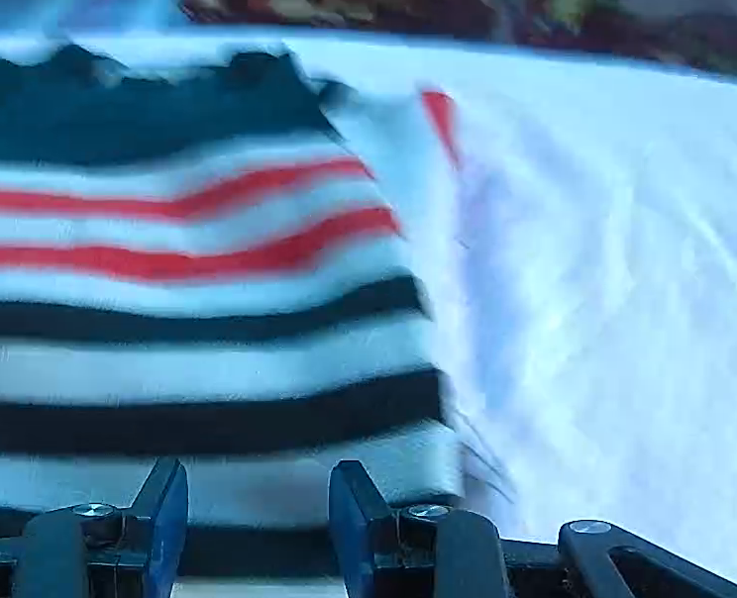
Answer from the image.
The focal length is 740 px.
**Depth-wise, which is further back, point <669, 288> or point <378, 21>?**
Point <378, 21>.

**Depth-wise, which is further back, point <505, 141> or point <560, 254>?**
Point <505, 141>.

**Depth-wise, which is further back, point <502, 93> or point <707, 61>?**
Point <707, 61>.

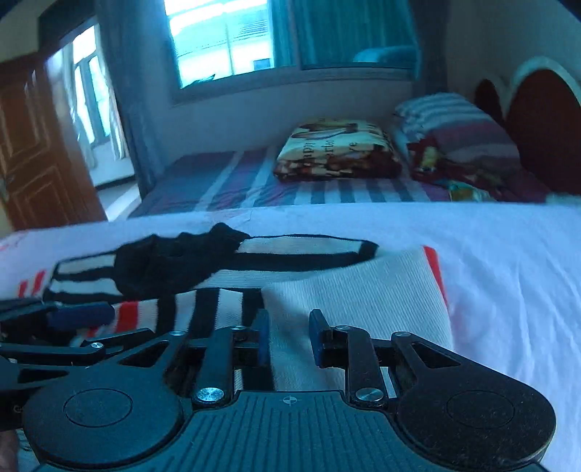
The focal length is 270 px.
**Depth-wise, which is further back, point <455, 250> or point <228, 109>?**
Point <228, 109>.

**Depth-wise, which is further back, point <74, 290> or point <459, 328>?**
Point <74, 290>.

**Depth-wise, which is further back, point <333, 107> or point <206, 264>?**
Point <333, 107>.

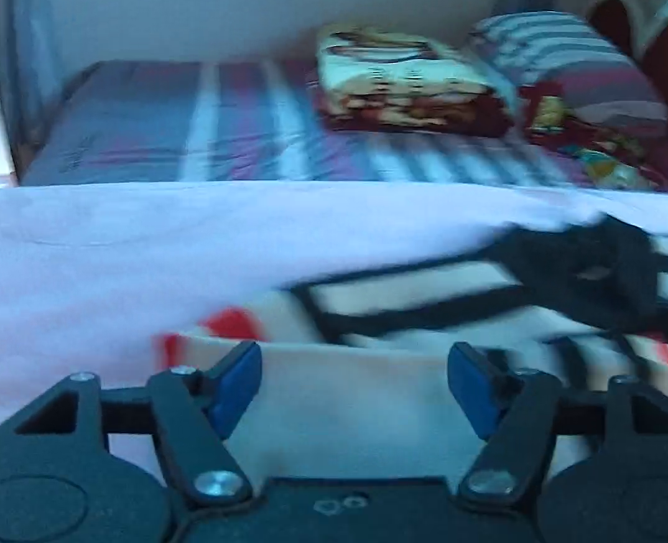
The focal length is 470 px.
**Depth-wise, which is further back, point <352, 144> or point <597, 410>?**
Point <352, 144>.

**Depth-wise, which is further back, point <275, 209> or point <436, 168>?**
Point <436, 168>.

